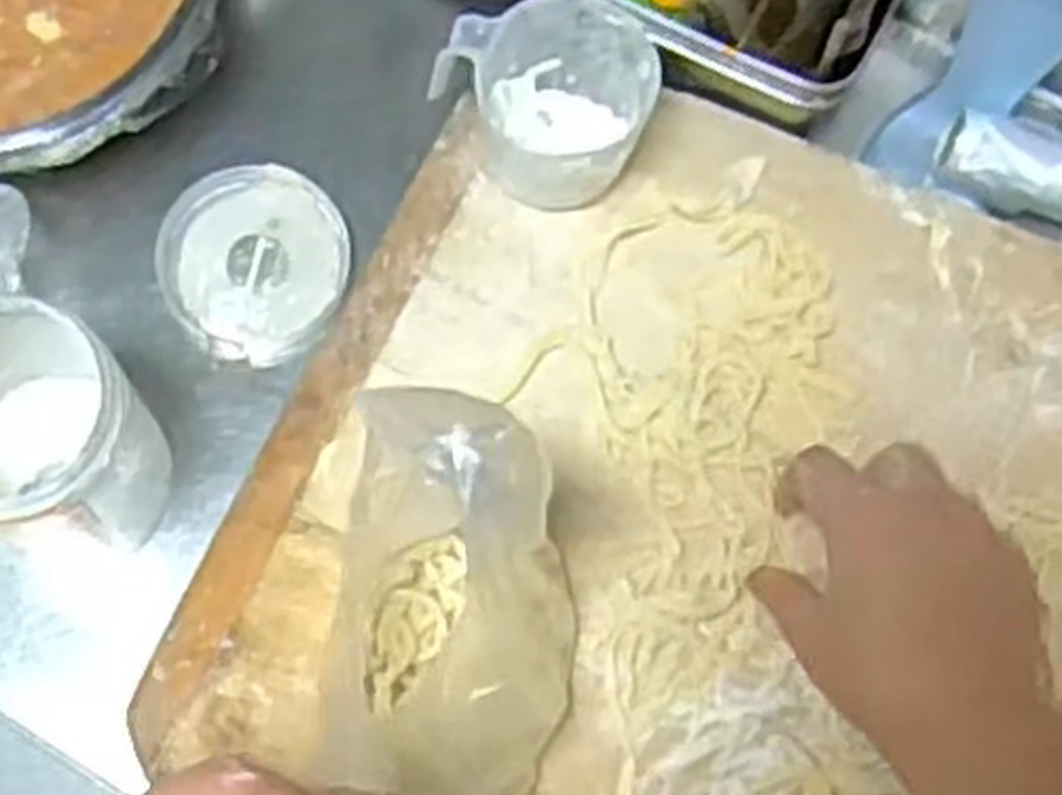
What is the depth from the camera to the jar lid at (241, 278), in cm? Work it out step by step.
Edges: (252, 165), (252, 368)
True size across the view ~ 9.1 cm
Apparent size = 368 - 165 = 203 px
Focal length ~ 1430 px
Depth = focal length * true size / apparent size = 1430 * 9.1 / 203 = 64.1 cm
